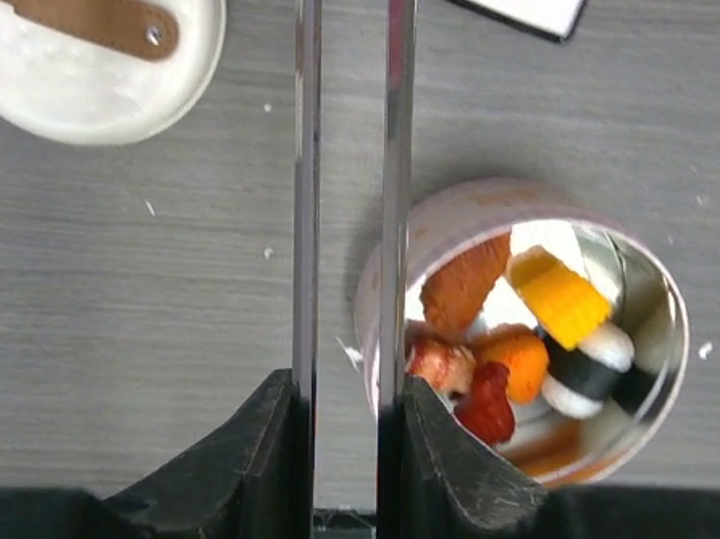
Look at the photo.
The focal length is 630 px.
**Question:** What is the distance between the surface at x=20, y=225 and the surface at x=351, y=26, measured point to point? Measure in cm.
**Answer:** Roughly 17.0 cm in a straight line.

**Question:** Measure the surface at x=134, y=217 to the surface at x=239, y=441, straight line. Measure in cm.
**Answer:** About 21.2 cm apart.

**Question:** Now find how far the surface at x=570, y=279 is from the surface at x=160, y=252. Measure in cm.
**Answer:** Roughly 18.7 cm in a straight line.

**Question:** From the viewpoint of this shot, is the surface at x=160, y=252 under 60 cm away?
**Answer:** yes

